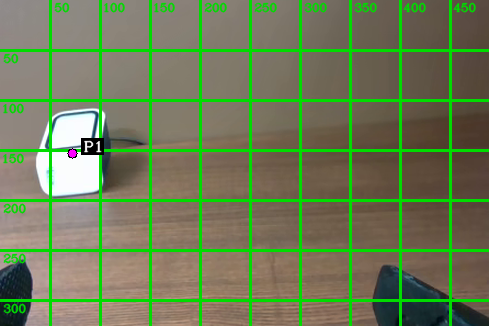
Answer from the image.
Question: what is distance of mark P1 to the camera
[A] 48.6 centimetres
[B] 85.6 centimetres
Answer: A

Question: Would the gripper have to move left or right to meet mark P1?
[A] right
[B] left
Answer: B

